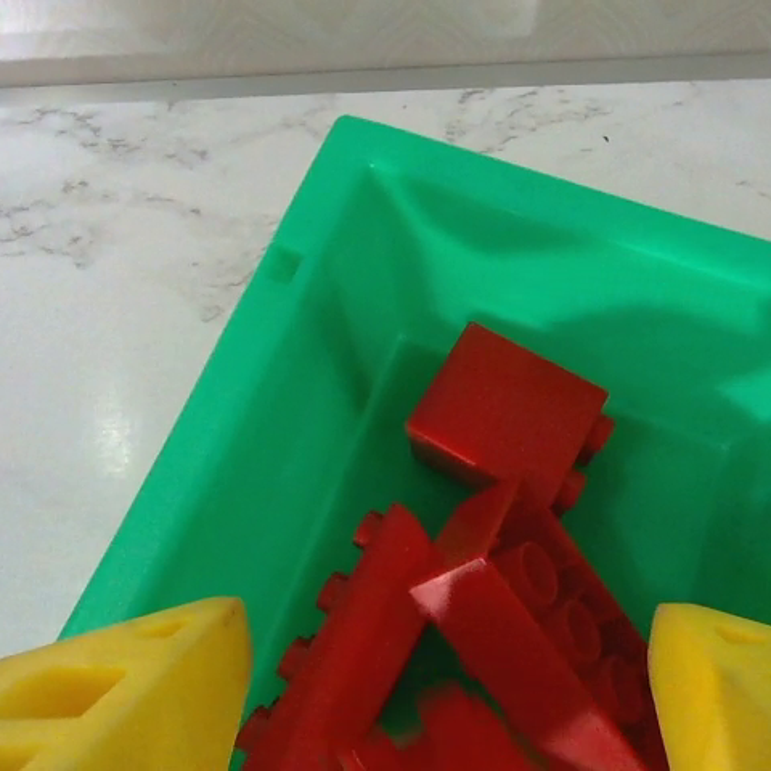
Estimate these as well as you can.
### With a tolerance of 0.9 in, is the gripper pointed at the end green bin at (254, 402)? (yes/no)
No.

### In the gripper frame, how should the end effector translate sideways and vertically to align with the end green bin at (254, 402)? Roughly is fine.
Move the gripper 1 in to the left and 1 in up.

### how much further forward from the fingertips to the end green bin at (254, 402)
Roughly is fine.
1 in ahead.

